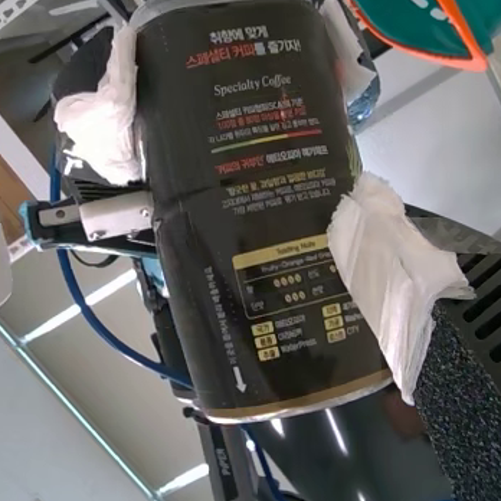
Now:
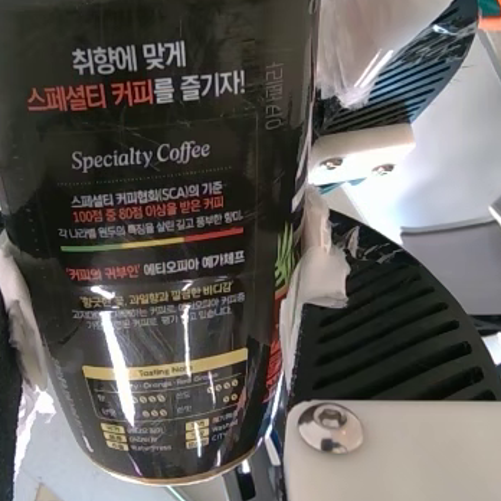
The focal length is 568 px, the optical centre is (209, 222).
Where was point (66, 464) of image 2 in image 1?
[63, 481]
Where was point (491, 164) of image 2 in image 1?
[496, 200]
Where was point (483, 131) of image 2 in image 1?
[488, 167]
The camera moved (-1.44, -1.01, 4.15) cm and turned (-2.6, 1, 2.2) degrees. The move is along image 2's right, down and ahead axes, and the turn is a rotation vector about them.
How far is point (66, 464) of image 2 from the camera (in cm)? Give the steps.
Match in image 1: (63, 481)
Lens distortion: small
Without the rotation = (63, 481) rotated by (2.6, -1, -2.2) degrees = (65, 457)
Shift in y = 457 - 464 = -7 px, too small to triangulate
Depth ≈ 249.8 cm
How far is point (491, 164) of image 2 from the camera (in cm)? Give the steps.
Match in image 1: (496, 200)
Lens distortion: small
Without the rotation = (496, 200) rotated by (2.6, -1, -2.2) degrees = (483, 164)
Shift in x = 483 - 491 = -8 px, too small to triangulate
Depth ≈ 269.7 cm
